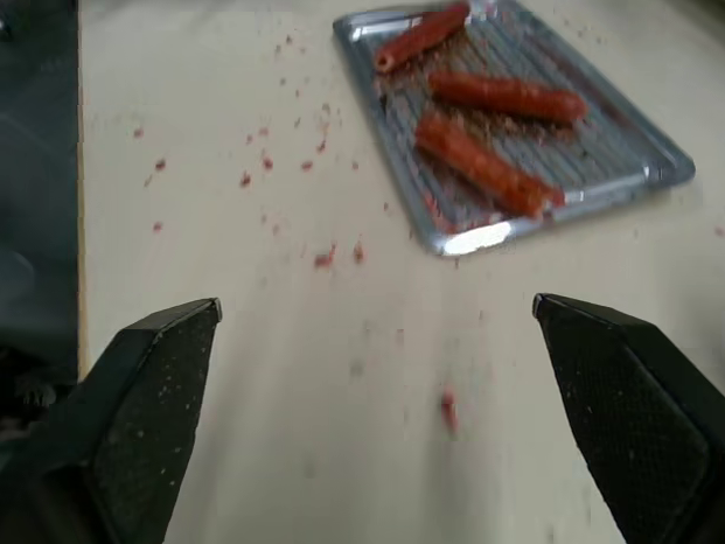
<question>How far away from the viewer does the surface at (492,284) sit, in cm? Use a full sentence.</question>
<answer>Seen from the camera, the surface at (492,284) lies at a depth of 22.3 cm.</answer>
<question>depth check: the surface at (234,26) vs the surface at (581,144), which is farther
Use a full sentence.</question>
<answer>For the surface at (234,26) versus the surface at (581,144), the deeper object is the surface at (234,26).</answer>
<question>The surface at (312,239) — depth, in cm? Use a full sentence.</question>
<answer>Relative to the camera, the surface at (312,239) sits at a depth of 23.7 cm.</answer>
